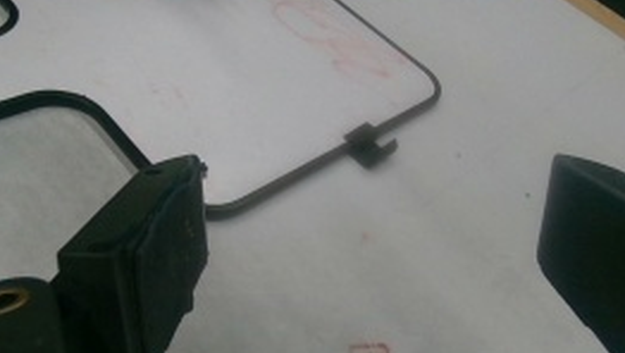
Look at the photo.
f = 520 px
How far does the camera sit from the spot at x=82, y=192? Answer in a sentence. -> The camera sees the spot at x=82, y=192 at a depth of 18.0 centimetres.
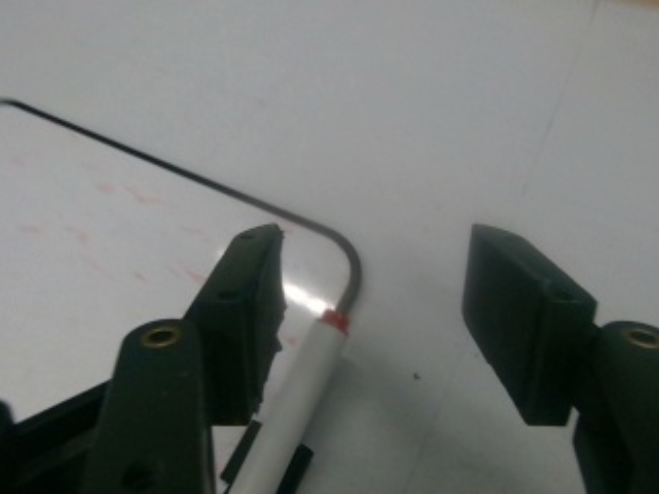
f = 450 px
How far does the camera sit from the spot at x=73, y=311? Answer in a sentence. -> The camera sees the spot at x=73, y=311 at a depth of 14.7 centimetres.
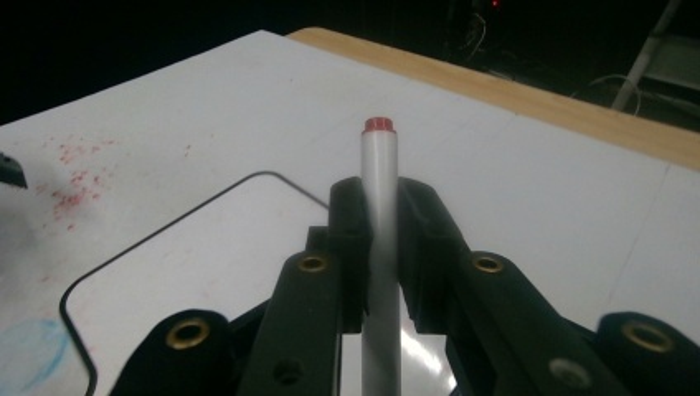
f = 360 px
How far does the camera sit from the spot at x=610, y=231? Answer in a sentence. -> The camera sees the spot at x=610, y=231 at a depth of 23.1 centimetres.
